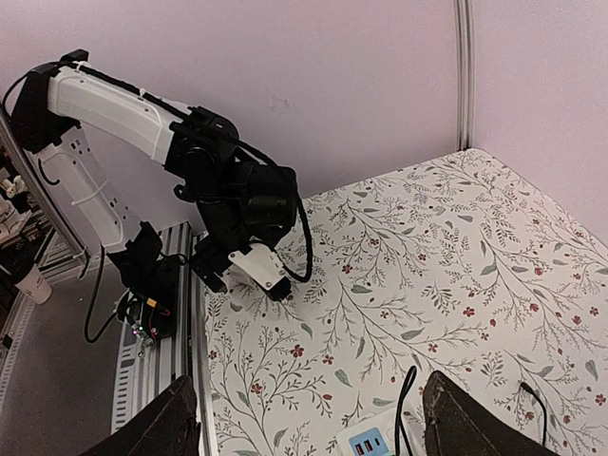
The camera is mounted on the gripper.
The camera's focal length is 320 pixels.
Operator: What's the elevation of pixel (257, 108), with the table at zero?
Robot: 0.21 m
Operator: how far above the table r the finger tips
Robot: 0.30 m
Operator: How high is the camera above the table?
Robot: 0.39 m
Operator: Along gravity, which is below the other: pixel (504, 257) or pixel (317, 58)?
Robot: pixel (504, 257)
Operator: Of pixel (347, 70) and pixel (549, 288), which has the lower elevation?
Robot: pixel (549, 288)
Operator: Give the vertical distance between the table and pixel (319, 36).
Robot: 0.32 m
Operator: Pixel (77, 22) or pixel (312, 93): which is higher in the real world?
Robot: pixel (77, 22)
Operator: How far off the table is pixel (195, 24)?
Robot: 0.41 m
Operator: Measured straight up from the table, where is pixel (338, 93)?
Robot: 0.19 m
